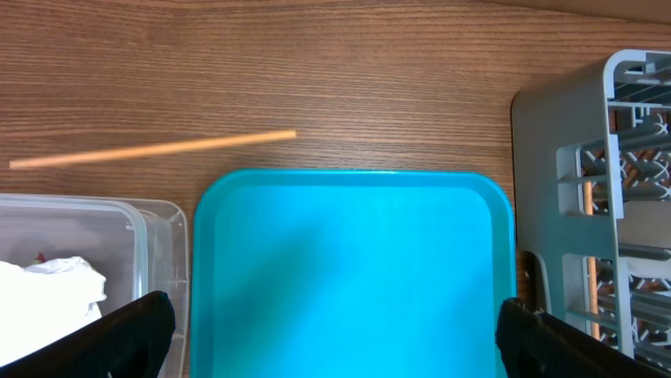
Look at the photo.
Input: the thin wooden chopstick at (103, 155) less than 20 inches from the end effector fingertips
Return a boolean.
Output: true
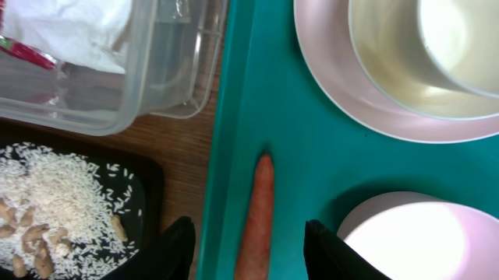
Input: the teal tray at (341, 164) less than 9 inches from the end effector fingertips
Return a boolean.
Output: true
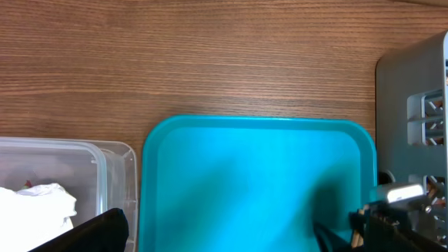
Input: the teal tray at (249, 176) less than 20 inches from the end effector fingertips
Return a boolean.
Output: true
